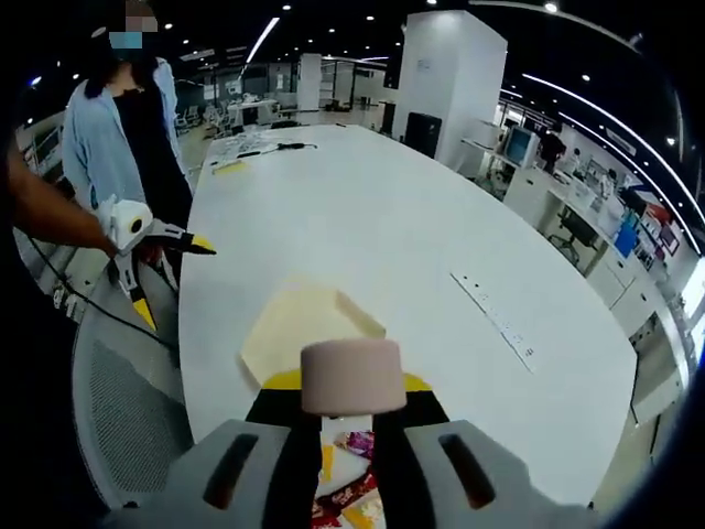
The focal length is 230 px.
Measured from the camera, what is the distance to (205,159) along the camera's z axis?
3.243 ft

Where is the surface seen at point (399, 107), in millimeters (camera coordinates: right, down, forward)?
(725, -2327, 2744)

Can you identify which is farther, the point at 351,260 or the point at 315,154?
the point at 315,154

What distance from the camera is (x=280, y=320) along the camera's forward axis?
36.9 cm

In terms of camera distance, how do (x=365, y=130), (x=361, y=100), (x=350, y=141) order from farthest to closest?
(x=361, y=100), (x=365, y=130), (x=350, y=141)

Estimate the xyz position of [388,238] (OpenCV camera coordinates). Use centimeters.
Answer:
(9.7, -7.2, 57.0)

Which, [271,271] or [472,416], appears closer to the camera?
[472,416]

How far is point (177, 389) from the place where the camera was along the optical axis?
0.269 m

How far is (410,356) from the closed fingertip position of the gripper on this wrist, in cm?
25.6

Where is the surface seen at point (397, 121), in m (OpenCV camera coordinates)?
(0.703, -2.150, 2.895)

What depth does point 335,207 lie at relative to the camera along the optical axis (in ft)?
2.145

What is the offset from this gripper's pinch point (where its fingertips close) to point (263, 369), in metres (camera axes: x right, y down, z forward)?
(-0.139, 0.097, 0.180)

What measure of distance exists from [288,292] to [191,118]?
24.214ft

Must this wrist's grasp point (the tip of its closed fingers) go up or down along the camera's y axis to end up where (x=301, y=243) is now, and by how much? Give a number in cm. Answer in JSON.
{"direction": "up", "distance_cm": 11.2}

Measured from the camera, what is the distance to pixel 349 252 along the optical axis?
518 mm

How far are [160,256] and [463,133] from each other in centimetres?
324.9

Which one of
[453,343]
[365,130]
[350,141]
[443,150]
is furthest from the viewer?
[443,150]

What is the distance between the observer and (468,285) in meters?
0.475

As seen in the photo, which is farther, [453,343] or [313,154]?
[313,154]

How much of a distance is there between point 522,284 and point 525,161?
187.9cm

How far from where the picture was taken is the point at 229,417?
0.815 ft

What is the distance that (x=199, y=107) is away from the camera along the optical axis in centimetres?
433.1

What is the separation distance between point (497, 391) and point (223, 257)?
61.7 centimetres

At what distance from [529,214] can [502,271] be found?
1914 millimetres

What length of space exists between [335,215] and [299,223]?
0.103 m

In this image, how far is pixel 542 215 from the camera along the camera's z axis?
179.5 centimetres

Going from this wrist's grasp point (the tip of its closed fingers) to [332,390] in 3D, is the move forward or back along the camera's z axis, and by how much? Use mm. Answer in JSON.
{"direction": "back", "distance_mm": 72}
